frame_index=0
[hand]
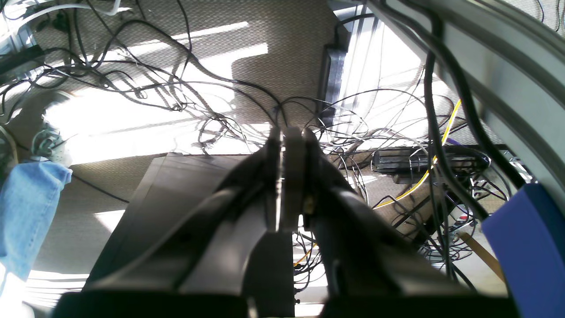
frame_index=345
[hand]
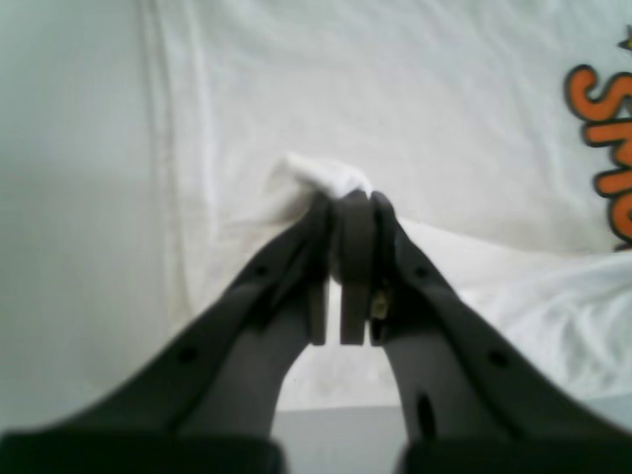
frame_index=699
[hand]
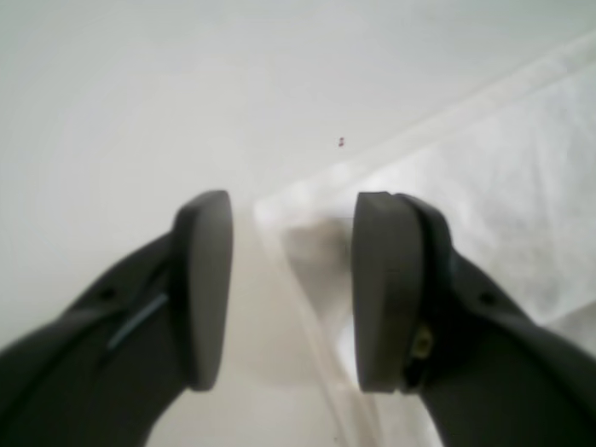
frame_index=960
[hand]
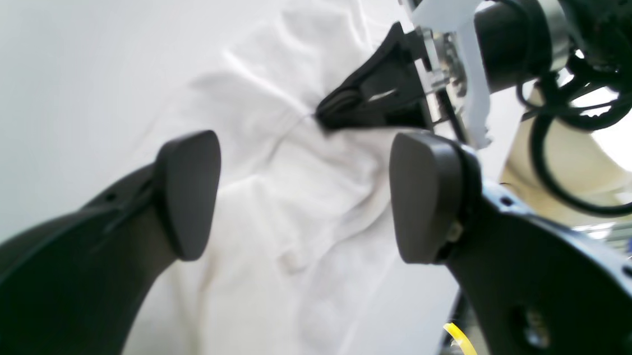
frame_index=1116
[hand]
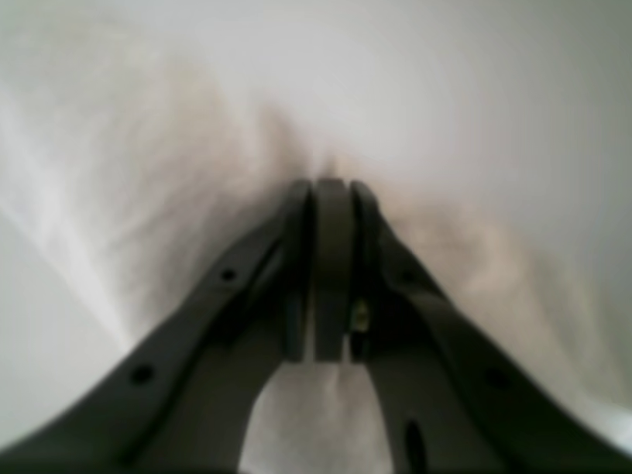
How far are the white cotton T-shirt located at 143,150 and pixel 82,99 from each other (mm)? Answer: ~21 mm
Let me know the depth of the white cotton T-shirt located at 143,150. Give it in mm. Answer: That's 120 mm.
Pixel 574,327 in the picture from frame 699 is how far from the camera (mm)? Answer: Somewhere near 136 mm.
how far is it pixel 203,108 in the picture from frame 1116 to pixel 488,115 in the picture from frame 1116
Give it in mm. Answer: Around 82 mm.
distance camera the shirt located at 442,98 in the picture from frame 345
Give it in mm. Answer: 205 mm, roughly.
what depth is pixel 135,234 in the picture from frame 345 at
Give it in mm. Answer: Roughly 189 mm from the viewpoint.
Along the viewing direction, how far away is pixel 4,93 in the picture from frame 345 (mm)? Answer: 190 mm from the camera.
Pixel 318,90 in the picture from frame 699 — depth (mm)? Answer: Somewhere near 163 mm.
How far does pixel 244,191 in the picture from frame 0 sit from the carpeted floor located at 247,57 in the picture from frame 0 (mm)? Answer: Close to 590 mm.
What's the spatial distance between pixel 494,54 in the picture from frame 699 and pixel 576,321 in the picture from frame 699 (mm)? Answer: That's roughly 84 mm.
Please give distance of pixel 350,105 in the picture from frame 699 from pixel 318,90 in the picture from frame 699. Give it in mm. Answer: Approximately 13 mm.
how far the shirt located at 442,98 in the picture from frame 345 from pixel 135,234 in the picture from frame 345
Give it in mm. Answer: They're about 184 mm apart.
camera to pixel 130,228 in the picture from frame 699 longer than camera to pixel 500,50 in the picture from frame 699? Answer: yes
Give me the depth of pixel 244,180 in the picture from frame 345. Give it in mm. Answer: It's 195 mm away.
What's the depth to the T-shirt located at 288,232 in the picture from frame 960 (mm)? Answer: About 232 mm.
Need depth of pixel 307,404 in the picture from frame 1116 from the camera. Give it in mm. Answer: 129 mm or so.
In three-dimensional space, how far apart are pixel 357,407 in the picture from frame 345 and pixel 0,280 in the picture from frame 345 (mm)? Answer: I'd say 185 mm.
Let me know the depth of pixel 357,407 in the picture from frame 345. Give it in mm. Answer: About 185 mm.
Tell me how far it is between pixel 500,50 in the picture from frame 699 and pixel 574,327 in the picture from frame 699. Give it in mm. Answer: It's about 86 mm.
